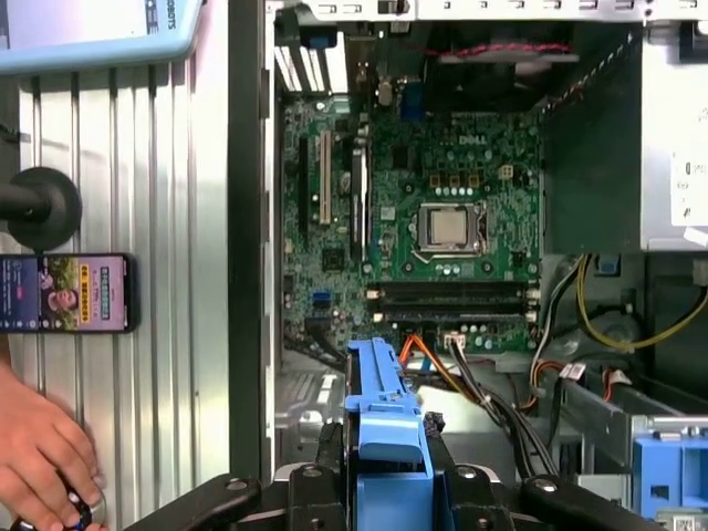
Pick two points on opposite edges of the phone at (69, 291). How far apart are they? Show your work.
True span: about 7.7 cm
Opposite edges: (69, 254), (69, 332)
Apparent span = 332 - 254 = 78 px
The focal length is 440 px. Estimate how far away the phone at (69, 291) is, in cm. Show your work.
Depth = focal length * true span / apparent span = 440 * 7.7 / 78 = 43.4 cm
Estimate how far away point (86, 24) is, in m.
0.406
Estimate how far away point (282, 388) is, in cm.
36.0
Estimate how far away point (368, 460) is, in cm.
12.4
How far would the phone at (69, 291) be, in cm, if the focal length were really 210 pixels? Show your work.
Depth = focal length * true span / apparent span = 210 * 7.7 / 78 = 20.7 cm
